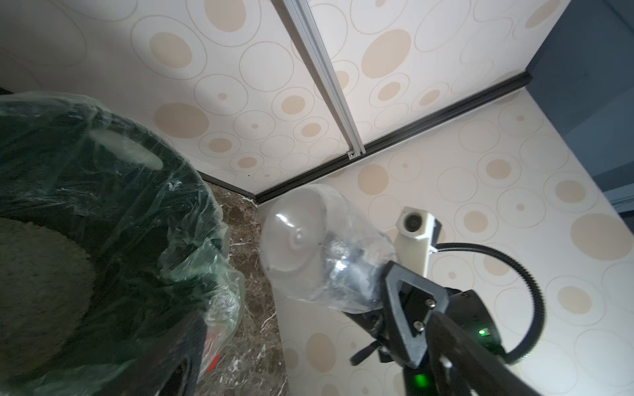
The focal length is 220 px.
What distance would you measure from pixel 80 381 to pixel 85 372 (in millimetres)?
39

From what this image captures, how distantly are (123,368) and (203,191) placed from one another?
160 millimetres

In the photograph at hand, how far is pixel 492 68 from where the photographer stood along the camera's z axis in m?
0.60

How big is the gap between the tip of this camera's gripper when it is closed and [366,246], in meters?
0.07

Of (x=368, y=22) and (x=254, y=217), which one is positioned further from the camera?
(x=254, y=217)

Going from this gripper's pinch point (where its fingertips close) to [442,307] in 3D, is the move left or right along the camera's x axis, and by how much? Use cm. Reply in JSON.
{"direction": "right", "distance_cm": 11.0}

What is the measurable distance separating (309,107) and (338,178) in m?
0.32

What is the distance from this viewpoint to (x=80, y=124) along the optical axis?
0.18 metres

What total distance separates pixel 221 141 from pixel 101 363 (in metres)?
0.49

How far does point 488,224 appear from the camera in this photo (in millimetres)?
626

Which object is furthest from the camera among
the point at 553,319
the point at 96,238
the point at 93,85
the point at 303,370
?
the point at 303,370

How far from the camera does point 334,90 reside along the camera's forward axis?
1.600 ft

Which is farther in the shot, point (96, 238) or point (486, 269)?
point (486, 269)

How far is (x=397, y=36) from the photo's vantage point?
44.4 cm

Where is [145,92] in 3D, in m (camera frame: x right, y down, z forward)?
(-0.313, -0.183, 0.409)

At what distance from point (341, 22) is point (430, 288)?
419 millimetres

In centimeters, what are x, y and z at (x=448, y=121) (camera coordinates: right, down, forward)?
(44.3, -23.6, 72.9)

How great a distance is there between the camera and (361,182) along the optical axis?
0.79 m

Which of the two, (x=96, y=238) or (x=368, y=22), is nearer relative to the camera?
(x=96, y=238)

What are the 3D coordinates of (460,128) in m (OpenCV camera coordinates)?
(0.469, -0.209, 0.712)

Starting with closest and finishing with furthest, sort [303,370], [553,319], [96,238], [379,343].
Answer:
1. [379,343]
2. [96,238]
3. [553,319]
4. [303,370]

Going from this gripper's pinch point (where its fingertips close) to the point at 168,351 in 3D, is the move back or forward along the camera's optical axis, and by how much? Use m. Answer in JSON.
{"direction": "back", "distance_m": 0.023}

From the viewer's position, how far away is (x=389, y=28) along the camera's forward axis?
0.42 m

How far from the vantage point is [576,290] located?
53.1cm

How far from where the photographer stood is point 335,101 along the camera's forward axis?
50.9cm

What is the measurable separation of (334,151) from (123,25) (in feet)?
1.91

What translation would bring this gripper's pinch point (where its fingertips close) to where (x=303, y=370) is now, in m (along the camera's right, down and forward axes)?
(-0.034, 0.477, 0.630)
